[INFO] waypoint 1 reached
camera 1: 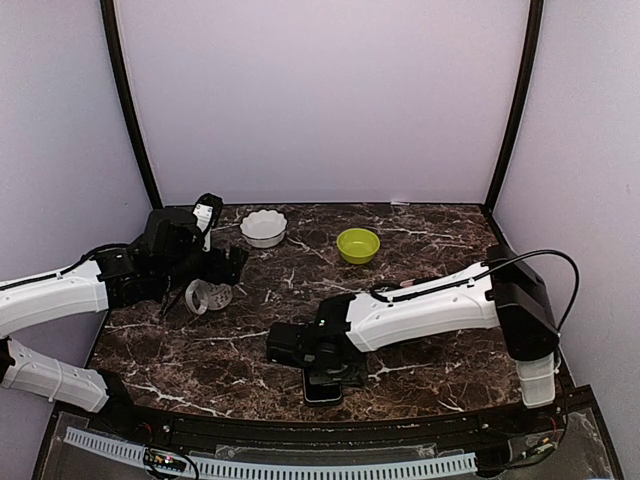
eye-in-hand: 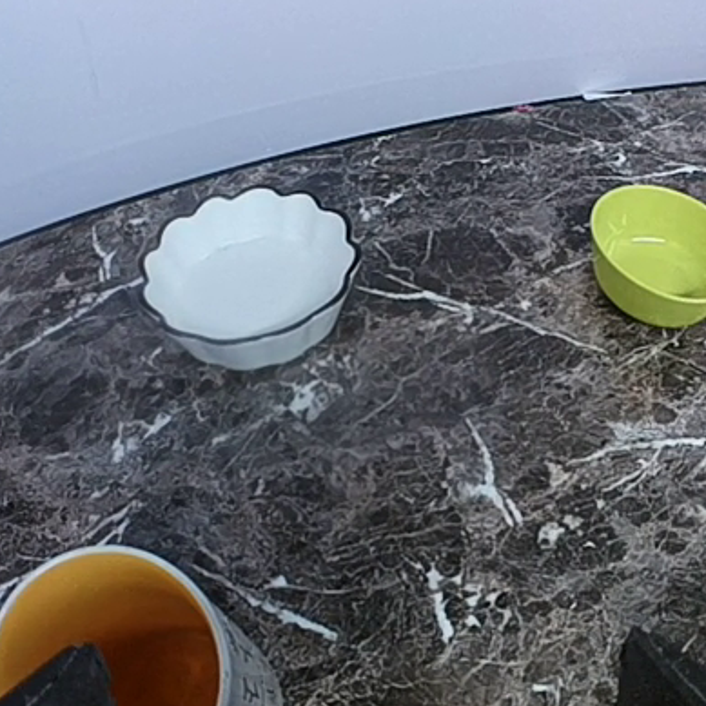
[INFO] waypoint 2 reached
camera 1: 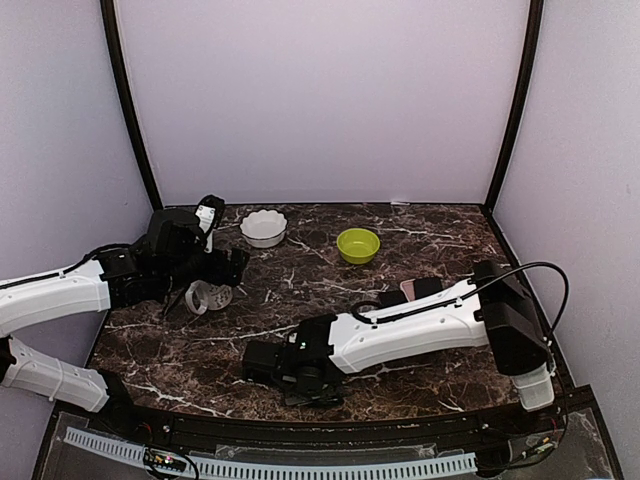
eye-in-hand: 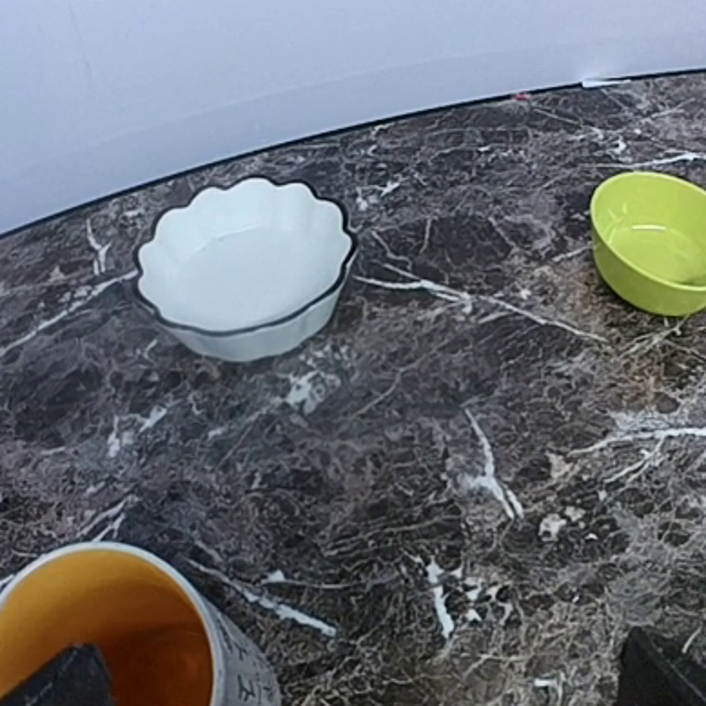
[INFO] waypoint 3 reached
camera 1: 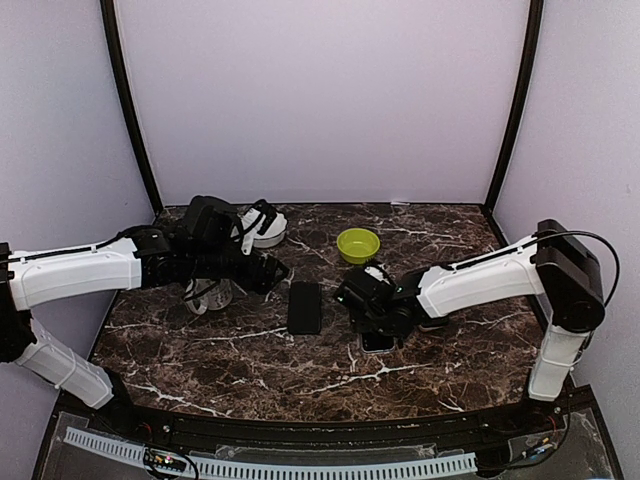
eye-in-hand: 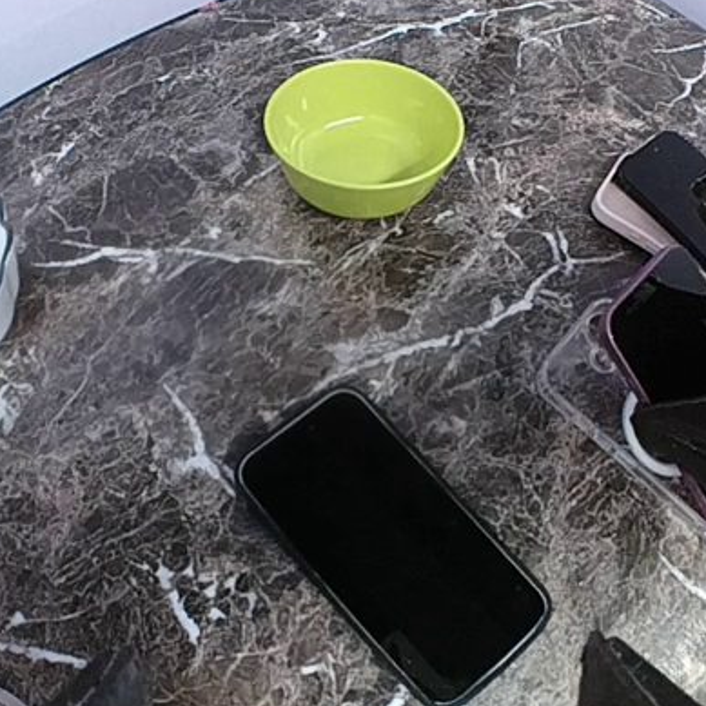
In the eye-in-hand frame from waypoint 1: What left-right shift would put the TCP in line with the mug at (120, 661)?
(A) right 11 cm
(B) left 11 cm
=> B
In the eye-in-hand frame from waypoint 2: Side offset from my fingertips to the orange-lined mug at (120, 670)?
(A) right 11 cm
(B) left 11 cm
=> B
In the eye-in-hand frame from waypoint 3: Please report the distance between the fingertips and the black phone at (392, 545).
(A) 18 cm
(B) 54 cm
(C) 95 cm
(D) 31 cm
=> A
